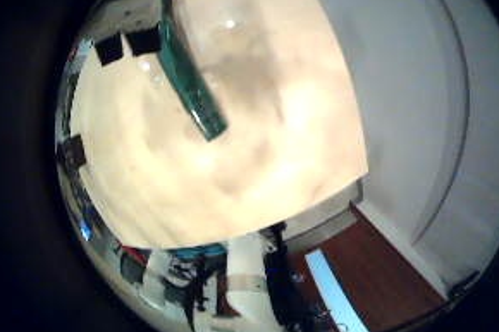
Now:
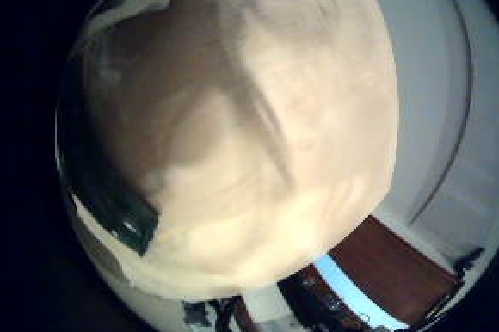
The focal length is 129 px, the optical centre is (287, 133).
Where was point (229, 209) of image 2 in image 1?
[245, 119]
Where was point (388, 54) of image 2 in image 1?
[335, 61]
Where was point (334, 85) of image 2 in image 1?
[292, 77]
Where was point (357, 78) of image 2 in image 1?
[306, 74]
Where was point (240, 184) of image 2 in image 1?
[251, 109]
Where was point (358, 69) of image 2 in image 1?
[307, 71]
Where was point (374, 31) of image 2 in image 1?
[322, 51]
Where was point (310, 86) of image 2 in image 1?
[280, 77]
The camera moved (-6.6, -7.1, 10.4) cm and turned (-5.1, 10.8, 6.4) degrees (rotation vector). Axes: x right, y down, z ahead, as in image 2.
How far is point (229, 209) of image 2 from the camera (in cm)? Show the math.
Same point in image 1: (245, 119)
Lens distortion: too large to triangulate
Estimated depth ≈ 6.4 cm
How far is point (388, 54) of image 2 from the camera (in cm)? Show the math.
Same point in image 1: (335, 61)
Lens distortion: too large to triangulate
Estimated depth ≈ 9.0 cm
